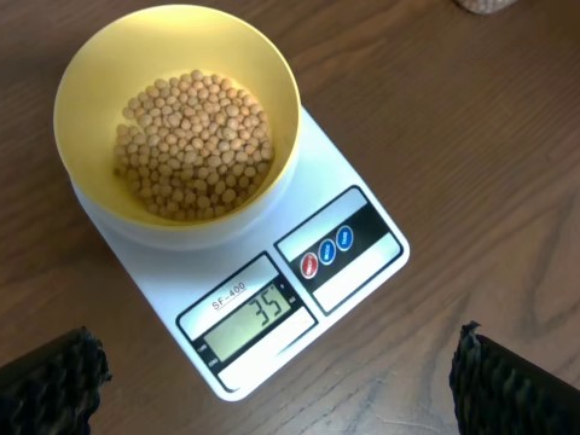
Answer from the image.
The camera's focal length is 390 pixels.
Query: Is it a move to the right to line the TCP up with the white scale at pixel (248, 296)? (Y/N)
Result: N
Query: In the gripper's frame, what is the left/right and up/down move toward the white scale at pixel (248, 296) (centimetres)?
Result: left: 2.0, then down: 7.4
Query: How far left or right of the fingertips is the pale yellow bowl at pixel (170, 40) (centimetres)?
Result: left: 6.1
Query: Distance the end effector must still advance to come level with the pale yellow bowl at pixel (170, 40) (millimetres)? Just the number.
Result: 167
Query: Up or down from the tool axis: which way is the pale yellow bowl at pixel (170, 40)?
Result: up
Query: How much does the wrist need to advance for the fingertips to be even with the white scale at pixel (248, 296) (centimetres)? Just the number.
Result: 12.1
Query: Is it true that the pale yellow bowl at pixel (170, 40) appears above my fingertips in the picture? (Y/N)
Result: Y
